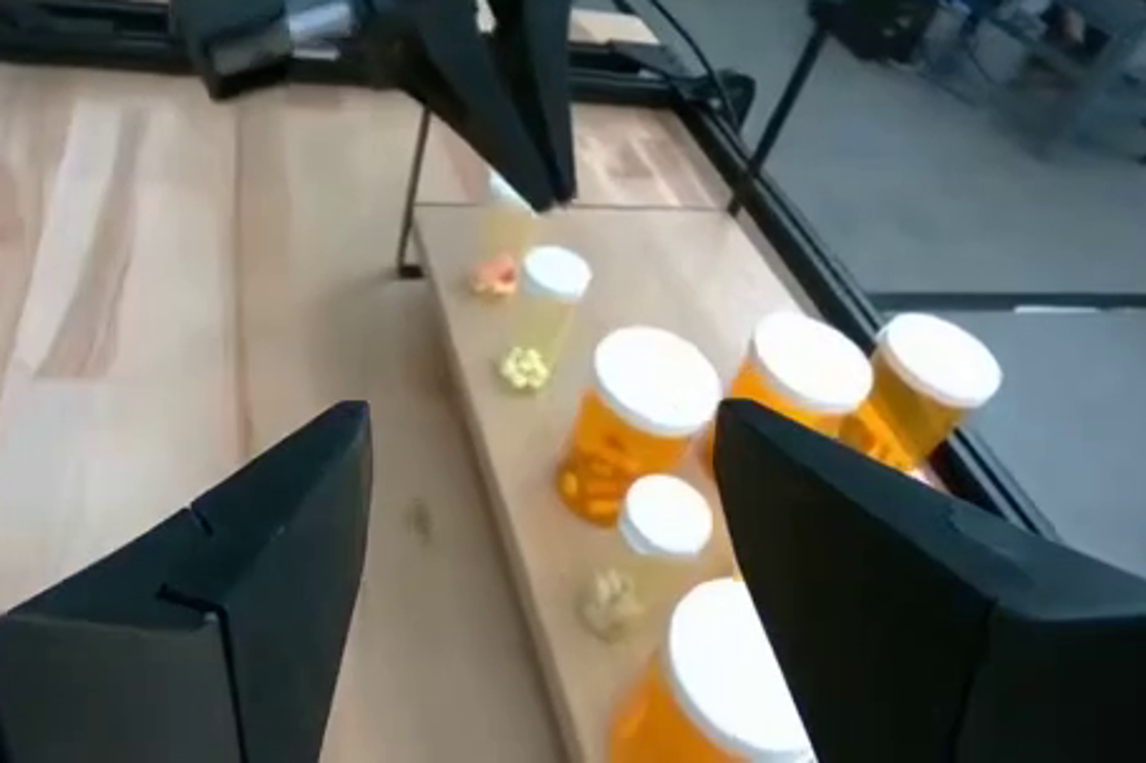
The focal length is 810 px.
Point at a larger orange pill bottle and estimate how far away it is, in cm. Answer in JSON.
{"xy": [651, 399], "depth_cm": 26.8}
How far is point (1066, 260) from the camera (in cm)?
277.3
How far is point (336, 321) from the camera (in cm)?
42.6
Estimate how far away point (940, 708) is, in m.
0.063
